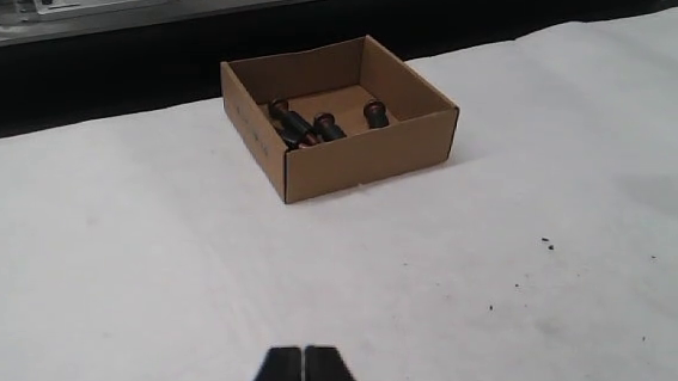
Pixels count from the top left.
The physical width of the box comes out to 17 cm.
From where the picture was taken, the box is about 46 cm away.
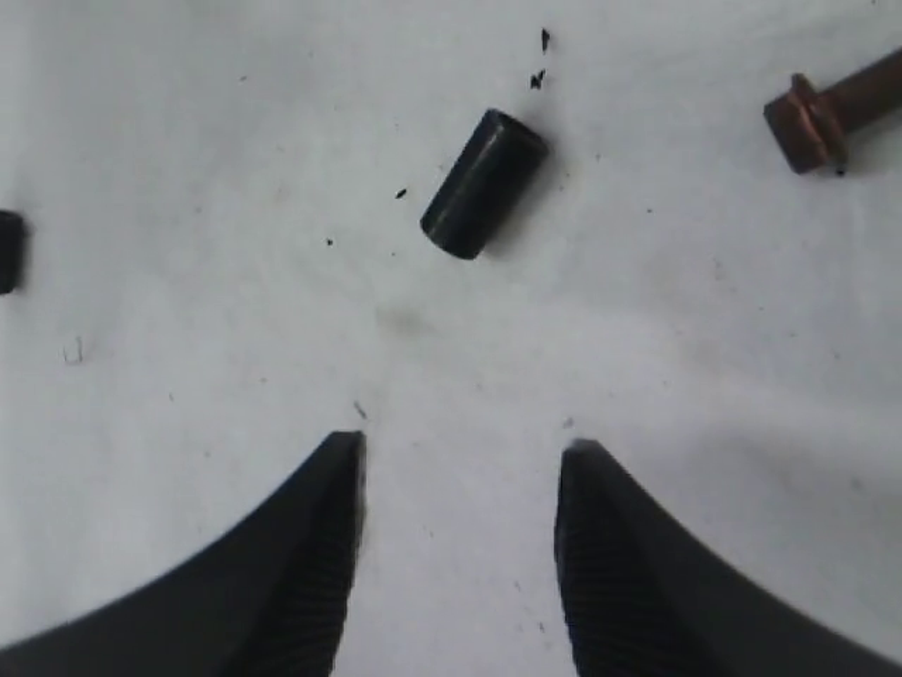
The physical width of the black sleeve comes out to 2 cm.
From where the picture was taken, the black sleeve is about 18 cm away.
